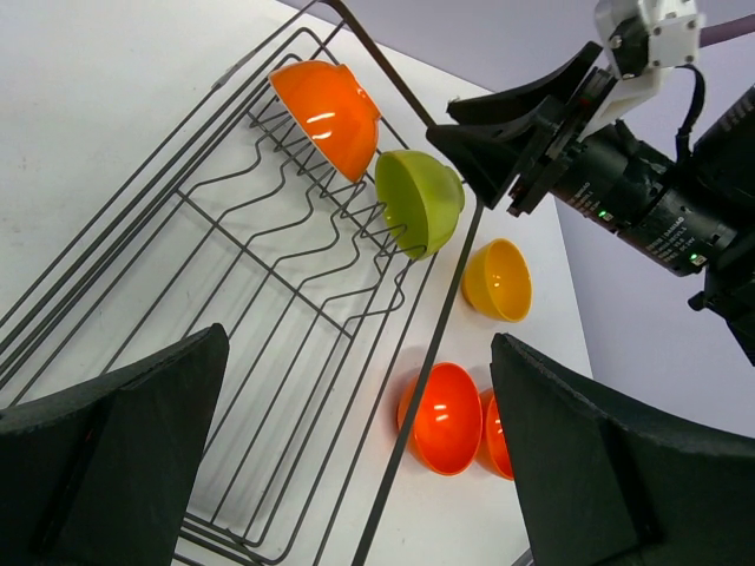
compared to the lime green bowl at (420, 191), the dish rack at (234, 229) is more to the left in this shot.
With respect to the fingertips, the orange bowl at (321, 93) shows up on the left side of the frame.
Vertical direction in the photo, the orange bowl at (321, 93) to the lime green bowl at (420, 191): down.
